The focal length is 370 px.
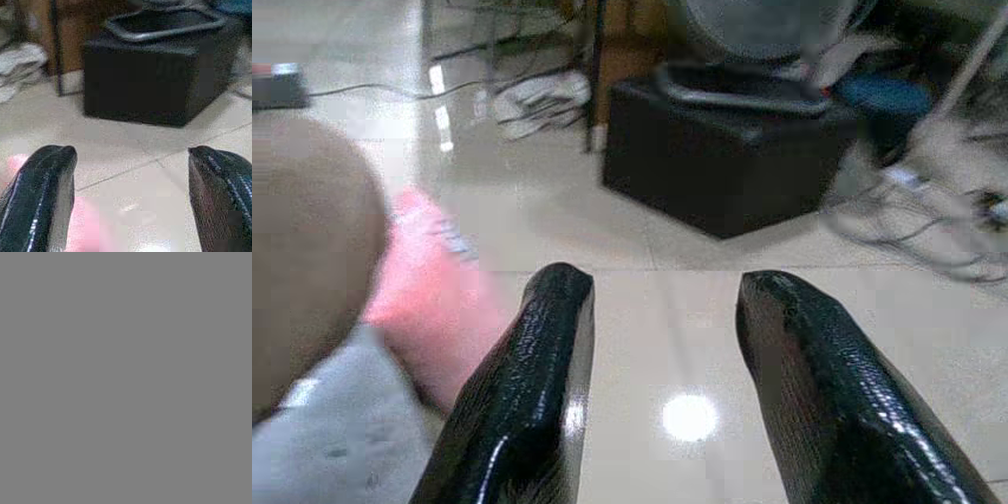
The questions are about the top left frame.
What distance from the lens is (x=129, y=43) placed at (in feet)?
3.61

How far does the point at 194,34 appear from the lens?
115.0 centimetres

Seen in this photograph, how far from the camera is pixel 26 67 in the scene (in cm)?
138.8

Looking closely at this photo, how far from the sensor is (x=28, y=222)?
0.204ft

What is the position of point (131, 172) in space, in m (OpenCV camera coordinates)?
(0.015, 0.137, 1.066)

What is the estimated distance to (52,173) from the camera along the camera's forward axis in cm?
7.6

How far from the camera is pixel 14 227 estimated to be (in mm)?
61

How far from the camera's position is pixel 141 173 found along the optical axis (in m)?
1.07

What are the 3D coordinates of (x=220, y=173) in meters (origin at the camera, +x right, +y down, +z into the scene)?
(0.020, 0.010, 0.078)

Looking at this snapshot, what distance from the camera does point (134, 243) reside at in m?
0.90

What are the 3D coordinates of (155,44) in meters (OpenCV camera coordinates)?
(0.085, -0.241, 1.096)

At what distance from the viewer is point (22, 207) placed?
0.07m
